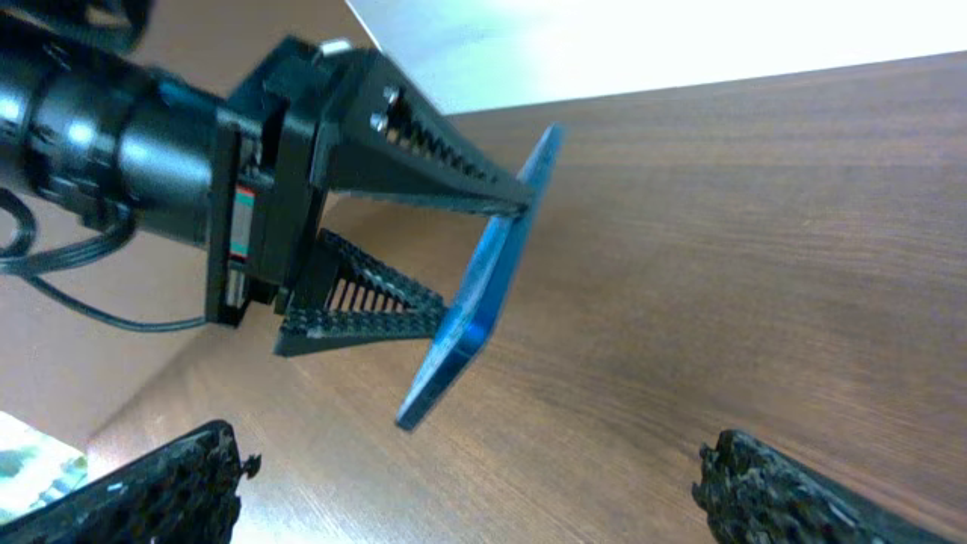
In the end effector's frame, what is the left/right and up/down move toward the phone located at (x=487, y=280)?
0.2 cm to the right, then 0.5 cm up
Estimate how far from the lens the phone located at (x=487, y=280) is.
roughly 15.3 cm
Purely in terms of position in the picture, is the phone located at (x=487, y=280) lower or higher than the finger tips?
higher
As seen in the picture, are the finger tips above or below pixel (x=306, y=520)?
above
